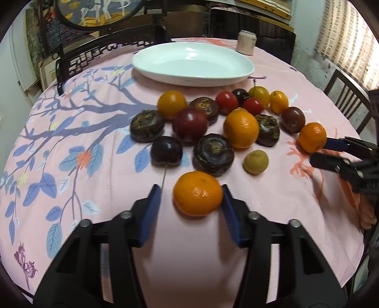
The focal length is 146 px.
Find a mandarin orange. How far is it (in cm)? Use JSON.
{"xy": [197, 193], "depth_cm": 9.9}
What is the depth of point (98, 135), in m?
0.161
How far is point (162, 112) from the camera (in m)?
0.164
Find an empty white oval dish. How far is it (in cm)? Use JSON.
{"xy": [189, 64], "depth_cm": 28.6}
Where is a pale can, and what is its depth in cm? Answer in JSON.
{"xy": [246, 43], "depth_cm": 36.6}
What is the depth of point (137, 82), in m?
0.234
